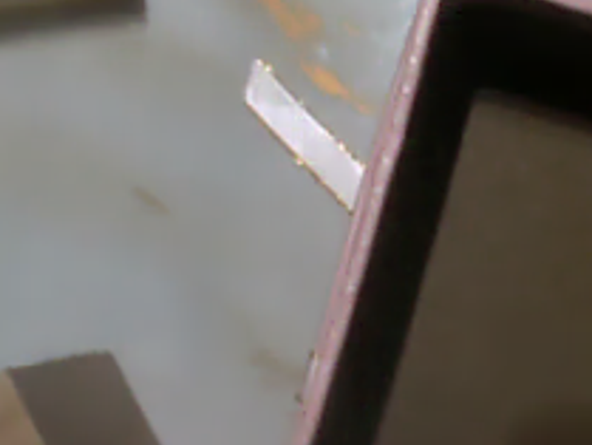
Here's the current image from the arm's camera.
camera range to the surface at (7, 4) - 284 mm.
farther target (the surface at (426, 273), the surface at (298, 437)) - The surface at (426, 273).
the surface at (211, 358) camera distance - 283 mm.
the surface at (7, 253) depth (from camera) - 291 mm.
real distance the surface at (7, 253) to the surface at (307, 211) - 66 mm.
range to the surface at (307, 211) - 281 mm.
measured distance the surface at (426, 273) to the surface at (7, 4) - 105 mm.
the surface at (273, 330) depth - 281 mm.
